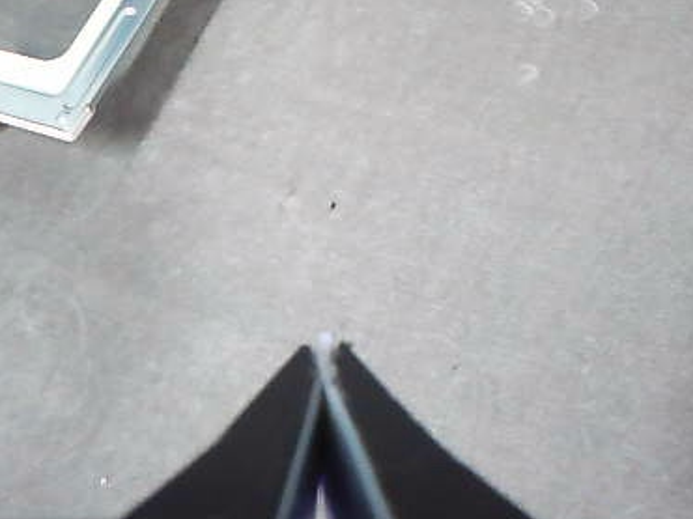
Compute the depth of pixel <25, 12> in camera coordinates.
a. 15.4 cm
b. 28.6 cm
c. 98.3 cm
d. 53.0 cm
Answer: d.
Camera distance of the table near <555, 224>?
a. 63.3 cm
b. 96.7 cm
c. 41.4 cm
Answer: c.
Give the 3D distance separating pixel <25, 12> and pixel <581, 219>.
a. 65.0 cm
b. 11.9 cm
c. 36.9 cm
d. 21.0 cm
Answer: c.
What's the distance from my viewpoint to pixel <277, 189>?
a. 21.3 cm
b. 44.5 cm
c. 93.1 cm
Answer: b.
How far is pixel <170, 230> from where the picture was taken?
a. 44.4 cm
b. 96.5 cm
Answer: a.
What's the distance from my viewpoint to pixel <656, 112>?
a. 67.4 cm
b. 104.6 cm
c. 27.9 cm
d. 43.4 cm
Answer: d.
